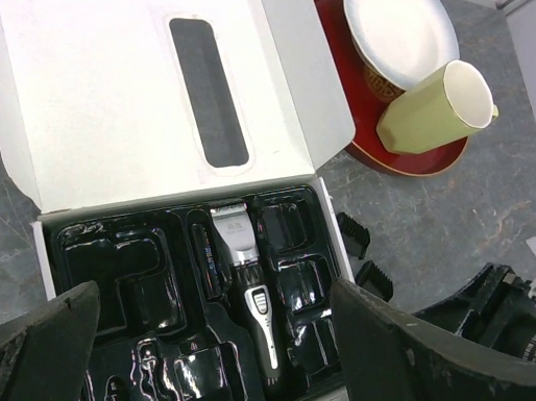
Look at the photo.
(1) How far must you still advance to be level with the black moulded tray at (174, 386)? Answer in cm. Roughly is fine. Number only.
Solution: 3
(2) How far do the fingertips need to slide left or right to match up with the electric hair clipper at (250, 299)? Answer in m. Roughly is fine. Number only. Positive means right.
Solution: 0.03
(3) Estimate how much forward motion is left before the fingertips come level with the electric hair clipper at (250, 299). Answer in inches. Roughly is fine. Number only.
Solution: 4
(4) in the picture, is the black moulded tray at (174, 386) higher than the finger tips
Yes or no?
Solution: No
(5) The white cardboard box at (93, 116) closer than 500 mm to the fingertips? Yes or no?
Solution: Yes
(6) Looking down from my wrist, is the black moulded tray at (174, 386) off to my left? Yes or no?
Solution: Yes
